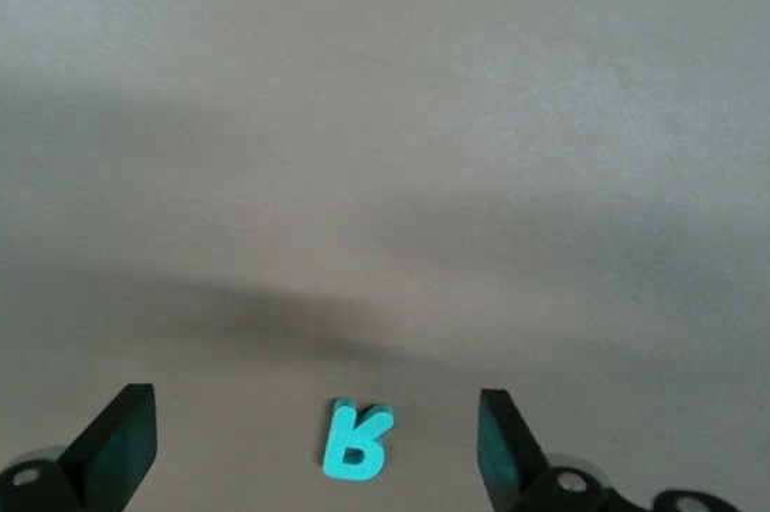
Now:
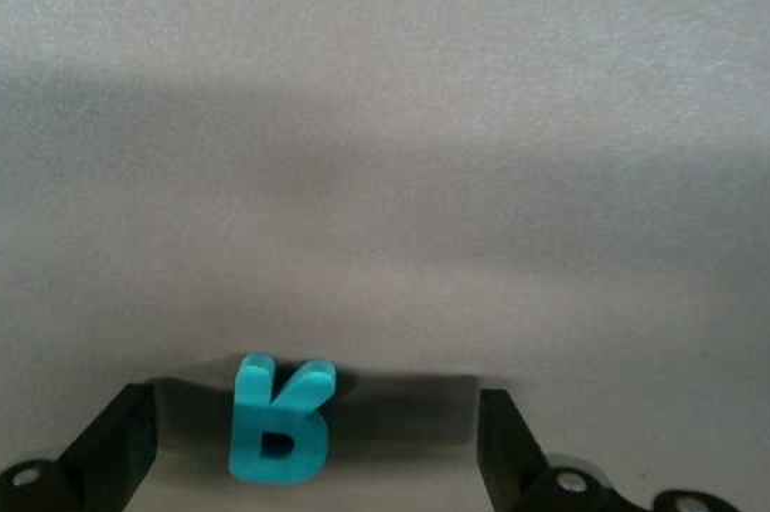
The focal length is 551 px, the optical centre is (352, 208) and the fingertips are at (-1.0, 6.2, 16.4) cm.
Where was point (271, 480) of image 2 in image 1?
[347, 475]
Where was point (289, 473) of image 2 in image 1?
[359, 472]
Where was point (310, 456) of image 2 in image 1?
[374, 462]
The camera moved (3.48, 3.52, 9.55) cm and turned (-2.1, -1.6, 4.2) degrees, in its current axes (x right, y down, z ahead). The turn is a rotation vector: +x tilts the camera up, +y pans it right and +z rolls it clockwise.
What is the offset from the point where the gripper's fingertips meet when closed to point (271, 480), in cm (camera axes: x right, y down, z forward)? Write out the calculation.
Same point in image 1: (347, 475)
Lens distortion: small
With the camera's turn undone = (347, 475) rotated by (2.1, 1.6, -4.2) degrees = (381, 450)
Parallax in x = 381 - 271 = 110 px
Pixels from centre = 381 - 352 = 29 px
Depth = (focal length · move right - pixels from centre · move ahead) / parallax = (551 · 3.48 - 29 · 9.55) / 110 = (1917.48 - 276.95) / 110 = 1640.53 / 110 = 14.9 cm
Right of the camera = (x - centre x) · depth / focal length = (271 - 352) · 14.9 / 551 = -2.2 cm
Down from the camera = (y - centre y) · depth / focal length = (480 - 208) · 14.9 / 551 = 7.4 cm
Offset = (right, down, depth) - fingertips = (-2.2, 7.4, 14.9) - (-1.0, 6.2, 16.4) = (-1.2, 1.2, -1.5) cm
Between the fingers? maybe
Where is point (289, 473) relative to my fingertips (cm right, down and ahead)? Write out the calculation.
Same point in image 1: (359, 472)
Lens distortion: small
With the camera's turn undone = (359, 472) rotated by (2.1, 1.6, -4.2) degrees = (392, 446)
Parallax in x = 392 - 289 = 103 px
Pixels from centre = 392 - 352 = 40 px
Depth = (focal length · move right - pixels from centre · move ahead) / parallax = (551 · 3.48 - 40 · 9.55) / 103 = (1917.48 - 382) / 103 = 1535.48 / 103 = 14.9 cm
Right of the camera = (x - centre x) · depth / focal length = (289 - 352) · 14.9 / 551 = -1.7 cm
Down from the camera = (y - centre y) · depth / focal length = (473 - 208) · 14.9 / 551 = 7.2 cm
Offset = (right, down, depth) - fingertips = (-1.7, 7.2, 14.9) - (-1.0, 6.2, 16.4) = (-0.7, 1.0, -1.5) cm
Between the fingers? yes
